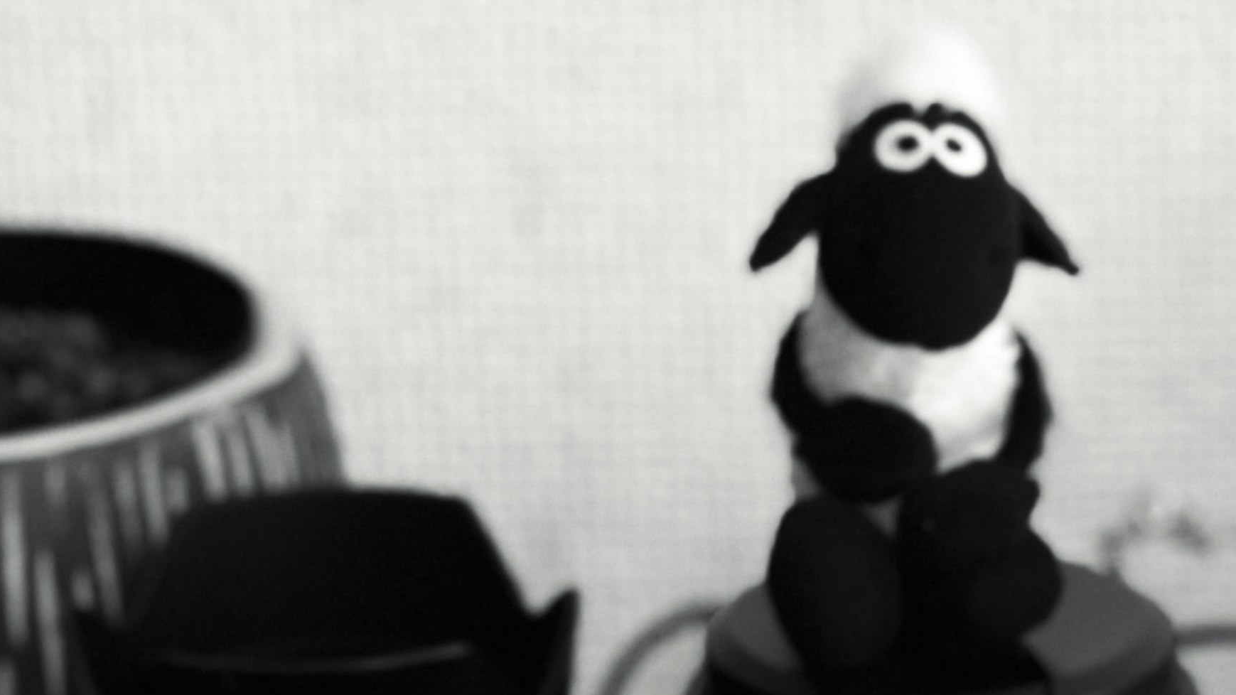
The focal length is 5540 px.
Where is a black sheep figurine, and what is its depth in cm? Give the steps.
Location: (912, 377)
Opposite edges: (907, 650), (918, 39)
Size in the image = sqrt((918 - 907)**2 + (650 - 39)**2) = 611 px
Actual size ~ 8.6 cm
Distance from the camera = focal length * actual size / size in the image = 5540 * 8.6 / 611 = 78.0 cm
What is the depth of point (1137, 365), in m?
0.934
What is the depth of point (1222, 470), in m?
0.941
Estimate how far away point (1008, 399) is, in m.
0.791
